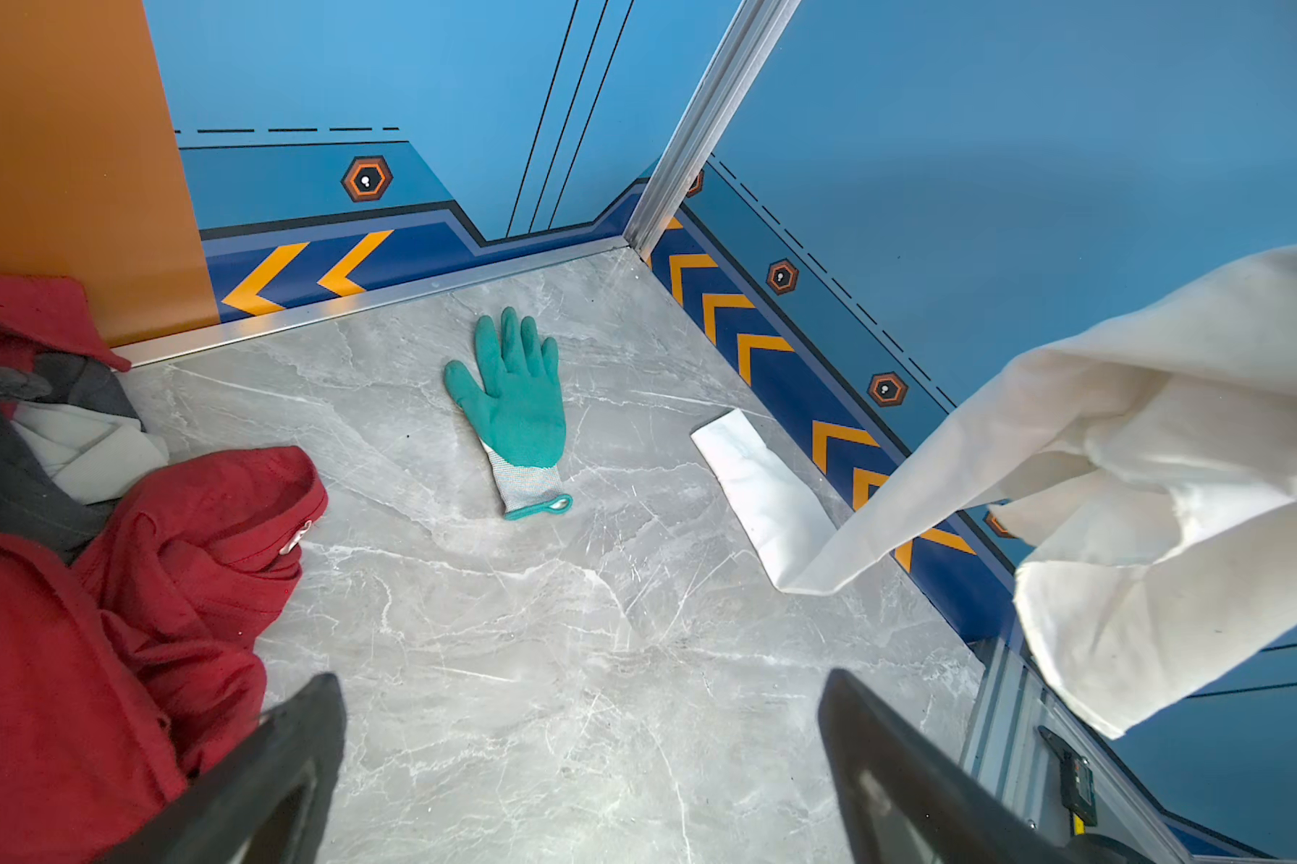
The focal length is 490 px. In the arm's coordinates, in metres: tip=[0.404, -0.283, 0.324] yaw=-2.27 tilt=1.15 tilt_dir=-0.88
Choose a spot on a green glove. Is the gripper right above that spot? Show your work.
Green glove: pixel (517, 409)
Going straight down, the gripper lands at: (403, 785)
Error right in the picture: about 0.045 m
Error up in the picture: about 0.286 m
Picture right, in the arm's axes = (cos(yaw), sin(yaw)) = (cos(-2.27), sin(-2.27)) = (-0.644, -0.765)
Picture up, in the arm's axes = (-sin(yaw), cos(yaw)) = (0.765, -0.644)
Move = error right * picture right + error up * picture up = 0.045 * (-0.644, -0.765) + 0.286 * (0.765, -0.644) = (0.190, -0.219) m
Goal = tip + move = (0.404, -0.283) + (0.190, -0.219) = (0.594, -0.502) m
Length of the move = sqrt(0.190^2 + (-0.219)^2) = 0.290 m
Lined up (within 0.02 m)? 0.290 >= 0.02, so no
